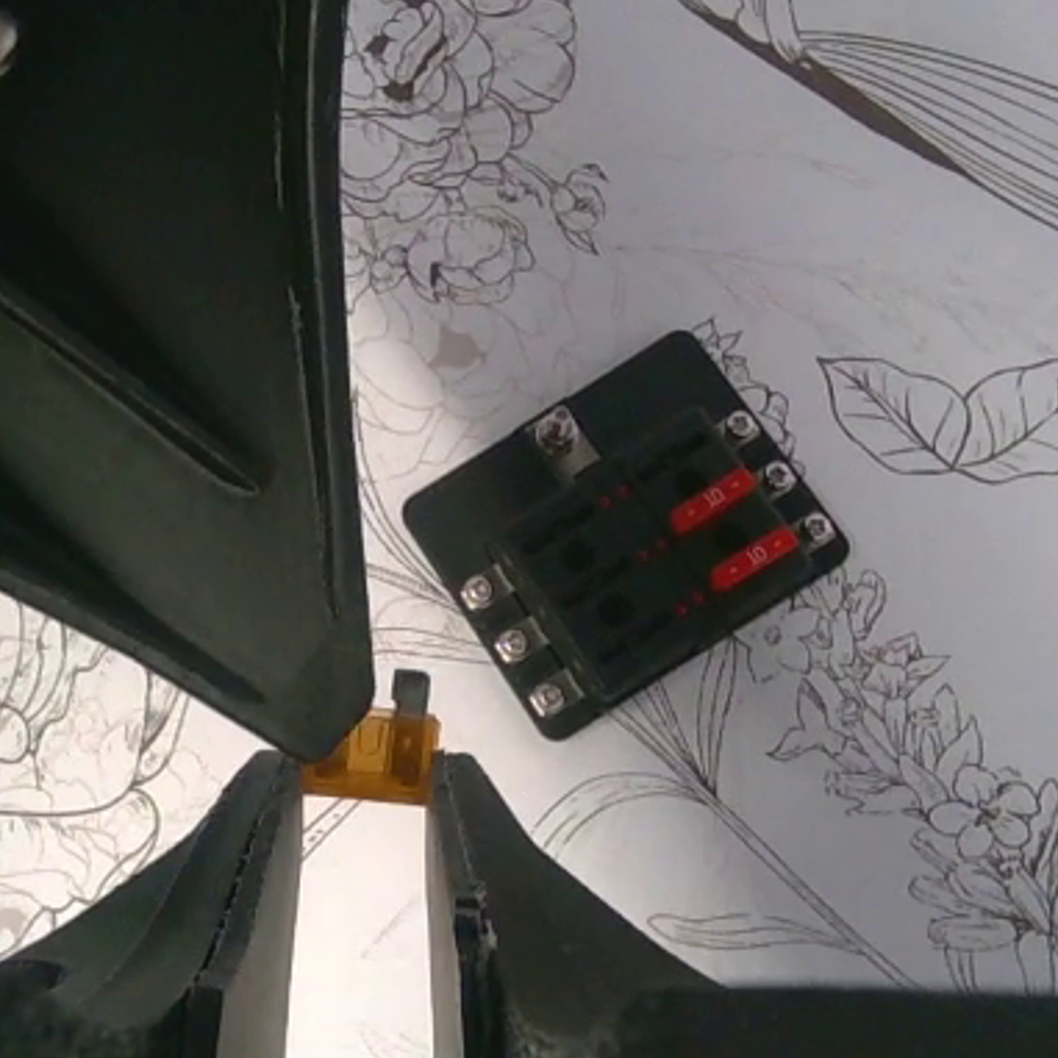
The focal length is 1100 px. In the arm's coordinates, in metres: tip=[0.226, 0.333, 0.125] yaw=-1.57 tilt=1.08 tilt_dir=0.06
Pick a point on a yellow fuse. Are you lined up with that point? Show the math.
Yellow fuse: pixel (381, 765)
Where the gripper would land, going straight down: (333, 779)
Gap right in the image ≈ 0.007 m
Gap up in the image ≈ 0.002 m
Image right, in the arm's axes = (cos(yaw), sin(yaw)) = (cos(-1.57), sin(-1.57)) = (0.001, -1.000)
Image up, in the arm's axes = (-sin(yaw), cos(yaw)) = (1.000, 0.001)
Move = gap right × image right + gap up × image up = 0.007 × (0.001, -1.000) + 0.002 × (1.000, 0.001) = (0.002, -0.007) m
Target = tip + move = (0.226, 0.333) + (0.002, -0.007) = (0.228, 0.326) m
Distance to move = √(0.002² + (-0.007)²) = 0.007 m
Lined up (within 0.02 m)? 0.007 < 0.02, so yes
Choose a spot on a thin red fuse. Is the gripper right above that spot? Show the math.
Thin red fuse: pixel (776, 545)
Where the gripper would land, going straight down: (333, 779)
Gap right in the image ≈ 0.083 m
Gap up in the image ≈ 0.056 m
Image right, in the arm's axes = (cos(yaw), sin(yaw)) = (cos(-1.57), sin(-1.57)) = (0.001, -1.000)
Image up, in the arm's axes = (-sin(yaw), cos(yaw)) = (1.000, 0.001)
Move = gap right × image right + gap up × image up = 0.083 × (0.001, -1.000) + 0.056 × (1.000, 0.001) = (0.056, -0.083) m
Target = tip + move = (0.226, 0.333) + (0.056, -0.083) = (0.282, 0.250) m
Distance to move = √(0.056² + (-0.083)²) = 0.100 m
Lined up (within 0.02 m)? 0.100 ≥ 0.02, so no
